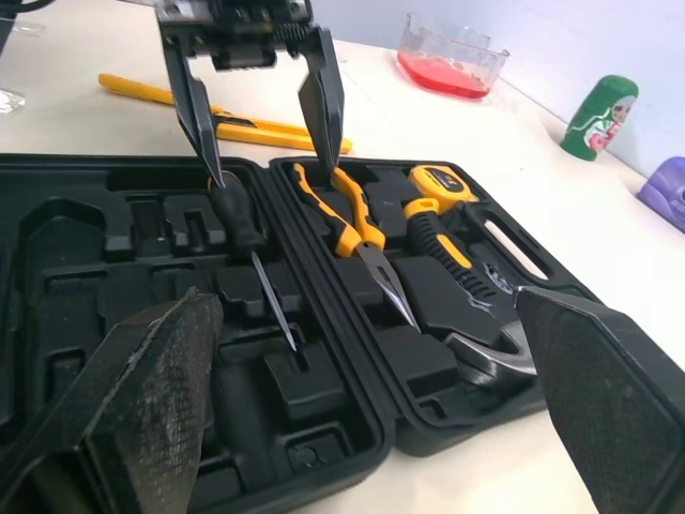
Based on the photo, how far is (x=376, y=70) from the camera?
2.169 ft

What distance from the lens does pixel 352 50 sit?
710 millimetres

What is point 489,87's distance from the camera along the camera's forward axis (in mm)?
679

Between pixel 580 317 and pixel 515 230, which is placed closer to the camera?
pixel 580 317

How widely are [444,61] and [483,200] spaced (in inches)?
16.66

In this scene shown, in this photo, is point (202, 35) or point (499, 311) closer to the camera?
point (202, 35)

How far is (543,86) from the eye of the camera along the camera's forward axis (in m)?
0.754

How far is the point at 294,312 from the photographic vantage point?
0.228 meters

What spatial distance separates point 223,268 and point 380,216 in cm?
12.2

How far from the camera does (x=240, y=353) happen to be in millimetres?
201

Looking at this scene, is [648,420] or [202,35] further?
[202,35]

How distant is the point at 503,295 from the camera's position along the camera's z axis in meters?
0.269

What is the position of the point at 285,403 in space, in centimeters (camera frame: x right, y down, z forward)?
(-2.6, 6.1, 18.3)

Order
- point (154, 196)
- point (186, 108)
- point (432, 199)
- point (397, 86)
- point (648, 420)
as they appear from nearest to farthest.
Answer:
point (648, 420), point (186, 108), point (154, 196), point (432, 199), point (397, 86)

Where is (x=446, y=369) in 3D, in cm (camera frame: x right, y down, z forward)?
(5.2, 5.6, 21.6)

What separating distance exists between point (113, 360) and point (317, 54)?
0.212 m

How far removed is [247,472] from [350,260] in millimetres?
131

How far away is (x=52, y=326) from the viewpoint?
193 millimetres

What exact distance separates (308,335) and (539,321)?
0.476 feet

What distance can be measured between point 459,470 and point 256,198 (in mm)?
198

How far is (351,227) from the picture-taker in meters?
0.277

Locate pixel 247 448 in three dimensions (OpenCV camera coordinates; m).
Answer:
(-0.040, 0.076, 0.172)

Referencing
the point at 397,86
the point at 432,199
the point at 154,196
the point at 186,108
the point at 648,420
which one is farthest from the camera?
the point at 397,86
